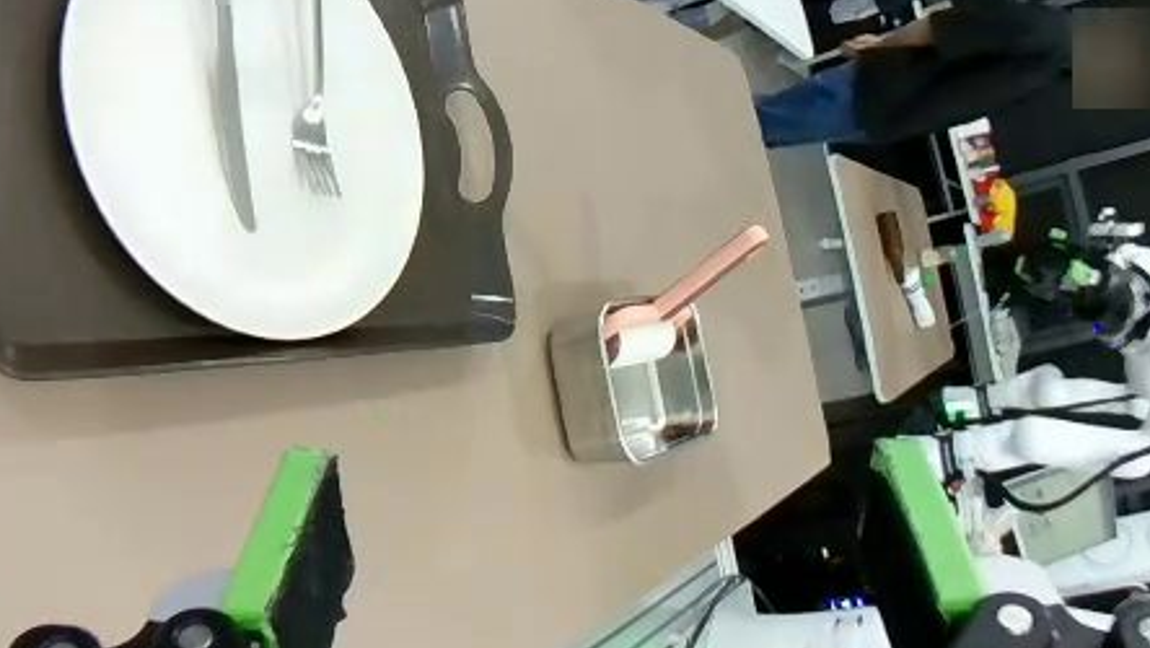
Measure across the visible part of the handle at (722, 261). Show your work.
True size ≈ 10.7 cm
Opposite edges: (658, 313), (763, 229)
Size in pixels = √((763 − 658)² + (313 − 229)²) = 134 px
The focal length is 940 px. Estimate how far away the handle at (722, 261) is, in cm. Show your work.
Depth = focal length × true size / size in pixels = 940 × 10.7 / 134 = 75.1 cm
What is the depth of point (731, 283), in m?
1.079
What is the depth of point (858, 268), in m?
2.176
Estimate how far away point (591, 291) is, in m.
0.790
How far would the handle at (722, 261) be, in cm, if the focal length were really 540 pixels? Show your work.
Depth = focal length × true size / size in pixels = 540 × 10.7 / 134 = 43.1 cm
